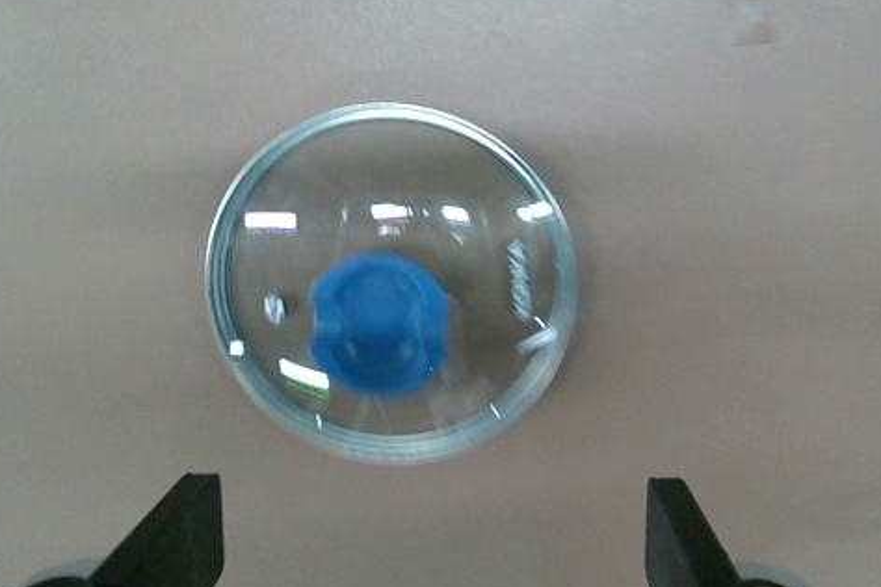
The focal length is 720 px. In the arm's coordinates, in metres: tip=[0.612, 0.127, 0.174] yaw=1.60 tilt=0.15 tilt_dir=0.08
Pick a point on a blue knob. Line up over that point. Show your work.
Blue knob: pixel (380, 309)
Where the gripper would land: (457, 263)
Offset right in the picture ≈ -0.031 m
Offset up in the picture ≈ -0.006 m
Picture right, in the arm's axes = (cos(yaw), sin(yaw)) = (cos(1.60), sin(1.60)) = (-0.029, 1.000)
Picture up, in the arm's axes = (-sin(yaw), cos(yaw)) = (-1.000, -0.029)
Move = offset right × picture right + offset up × picture up = -0.031 × (-0.029, 1.000) + (-0.006) × (-1.000, -0.029) = (0.007, -0.031) m
Goal = tip + move = (0.612, 0.127) + (0.007, -0.031) = (0.619, 0.096) m
Length of the move = √(0.007² + (-0.031)²) = 0.032 m
Lined up already (within 0.02 m)? 0.032 ≥ 0.02, so no
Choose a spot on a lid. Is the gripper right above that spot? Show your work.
Lid: pixel (393, 266)
Where the gripper would land: (457, 263)
Offset right in the picture ≈ -0.026 m
Offset up in the picture ≈ 0.011 m
Picture right, in the arm's axes = (cos(yaw), sin(yaw)) = (cos(1.60), sin(1.60)) = (-0.029, 1.000)
Picture up, in the arm's axes = (-sin(yaw), cos(yaw)) = (-1.000, -0.029)
Move = offset right × picture right + offset up × picture up = -0.026 × (-0.029, 1.000) + 0.011 × (-1.000, -0.029) = (-0.010, -0.026) m
Goal = tip + move = (0.612, 0.127) + (-0.010, -0.026) = (0.602, 0.101) m
Length of the move = √((-0.010)² + (-0.026)²) = 0.028 m
Lined up (within 0.02 m)? 0.028 ≥ 0.02, so no
